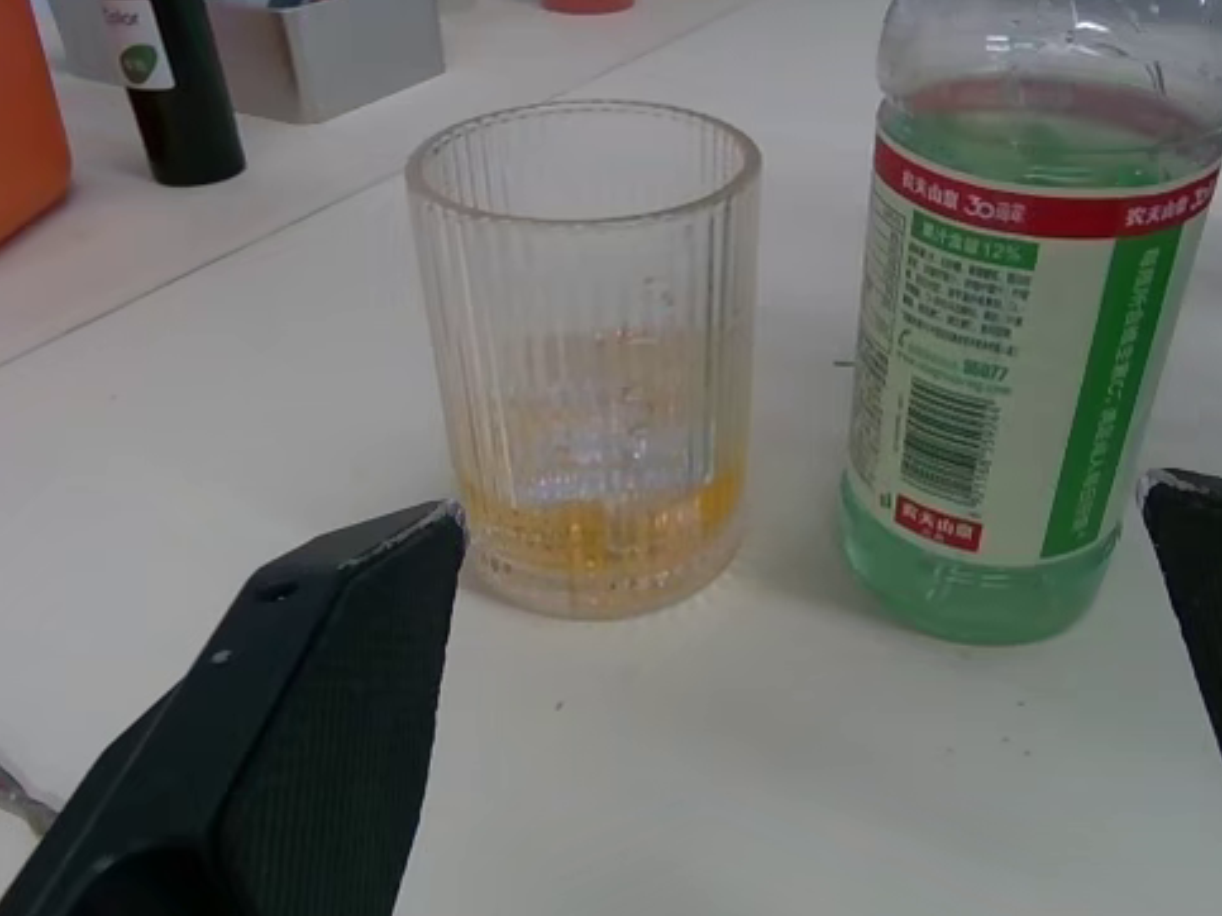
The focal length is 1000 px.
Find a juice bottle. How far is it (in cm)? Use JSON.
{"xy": [1063, 61], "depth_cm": 16.1}
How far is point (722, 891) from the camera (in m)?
0.167
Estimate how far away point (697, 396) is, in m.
0.202
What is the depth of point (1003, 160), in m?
0.167
